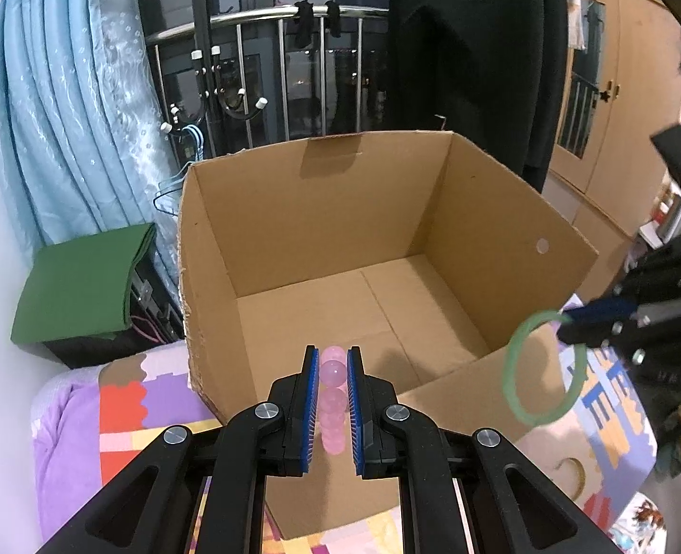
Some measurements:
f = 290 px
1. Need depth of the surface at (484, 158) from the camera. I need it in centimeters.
Approx. 28 centimeters.
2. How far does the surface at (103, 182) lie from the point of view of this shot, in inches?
Approx. 22 inches.
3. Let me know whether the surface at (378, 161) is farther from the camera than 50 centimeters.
No.
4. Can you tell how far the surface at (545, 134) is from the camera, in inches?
Approx. 22 inches.
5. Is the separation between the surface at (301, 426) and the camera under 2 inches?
No.
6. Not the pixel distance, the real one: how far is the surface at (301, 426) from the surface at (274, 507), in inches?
Approx. 6 inches.
